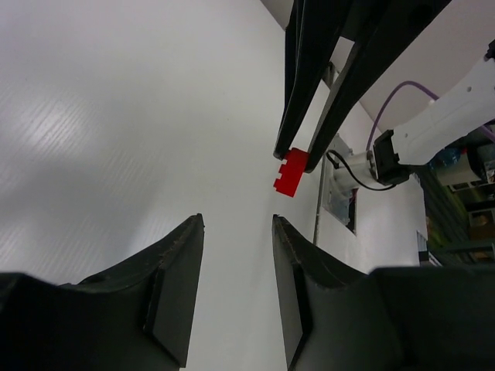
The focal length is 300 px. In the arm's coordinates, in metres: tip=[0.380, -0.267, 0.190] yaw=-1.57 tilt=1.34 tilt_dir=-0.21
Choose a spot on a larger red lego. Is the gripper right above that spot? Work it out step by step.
Larger red lego: pixel (291, 170)
Where the gripper would land: (108, 263)
Error right in the image ≈ 0.015 m
Error up in the image ≈ 0.025 m
Image right, in the arm's axes = (cos(yaw), sin(yaw)) = (cos(-1.57), sin(-1.57)) = (0.001, -1.000)
Image up, in the arm's axes = (-sin(yaw), cos(yaw)) = (1.000, 0.001)
Move = error right * image right + error up * image up = 0.015 * (0.001, -1.000) + 0.025 * (1.000, 0.001) = (0.025, -0.015) m
New position = tip + move = (0.380, -0.267) + (0.025, -0.015) = (0.405, -0.282) m
Distance to move = sqrt(0.025^2 + (-0.015)^2) = 0.029 m
Lined up (within 0.02 m)? 0.029 >= 0.02, so no
